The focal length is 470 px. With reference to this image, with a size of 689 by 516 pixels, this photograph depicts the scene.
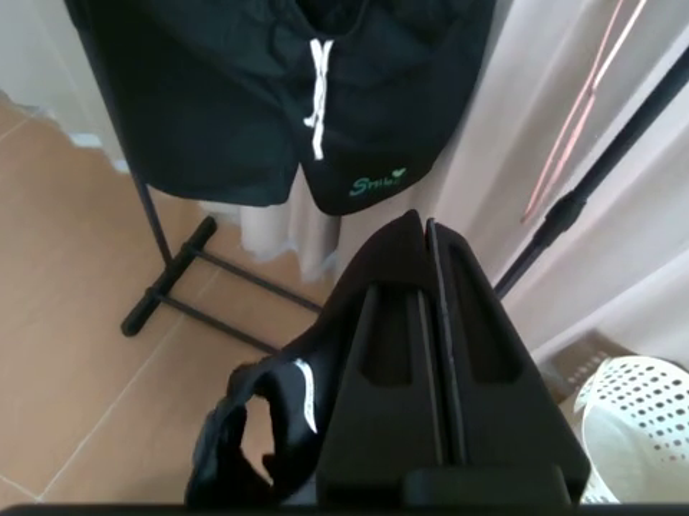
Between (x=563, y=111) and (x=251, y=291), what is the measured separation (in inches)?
38.36

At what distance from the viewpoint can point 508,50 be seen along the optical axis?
0.638 metres

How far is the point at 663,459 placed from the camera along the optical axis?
3.780 feet

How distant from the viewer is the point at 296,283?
1.426m

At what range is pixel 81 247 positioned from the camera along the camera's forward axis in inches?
56.37

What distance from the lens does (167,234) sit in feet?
4.817

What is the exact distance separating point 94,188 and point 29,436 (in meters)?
0.746

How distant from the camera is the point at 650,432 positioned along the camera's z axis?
46.53 inches

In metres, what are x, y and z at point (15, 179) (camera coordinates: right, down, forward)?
(-1.001, -0.239, 1.534)

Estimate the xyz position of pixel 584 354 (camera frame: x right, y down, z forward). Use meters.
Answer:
(0.632, 0.255, 1.183)

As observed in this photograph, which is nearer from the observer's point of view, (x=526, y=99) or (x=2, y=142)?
(x=526, y=99)

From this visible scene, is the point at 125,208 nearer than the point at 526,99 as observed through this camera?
No

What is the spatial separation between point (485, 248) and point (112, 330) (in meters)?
0.987

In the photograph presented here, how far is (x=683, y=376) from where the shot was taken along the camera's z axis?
1034 millimetres

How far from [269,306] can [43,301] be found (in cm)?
58.6

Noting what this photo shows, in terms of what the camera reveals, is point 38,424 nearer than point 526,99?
No

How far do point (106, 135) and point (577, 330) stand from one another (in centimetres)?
144.1

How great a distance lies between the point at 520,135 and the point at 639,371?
2.285ft

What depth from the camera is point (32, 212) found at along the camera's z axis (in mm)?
1476

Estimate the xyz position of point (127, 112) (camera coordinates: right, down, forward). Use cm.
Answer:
(-25.9, -17.5, 59.1)

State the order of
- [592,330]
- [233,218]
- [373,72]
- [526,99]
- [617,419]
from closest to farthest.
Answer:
[373,72]
[526,99]
[592,330]
[617,419]
[233,218]

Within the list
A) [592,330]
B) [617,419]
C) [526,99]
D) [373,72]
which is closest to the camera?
[373,72]

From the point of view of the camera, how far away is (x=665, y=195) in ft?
2.419
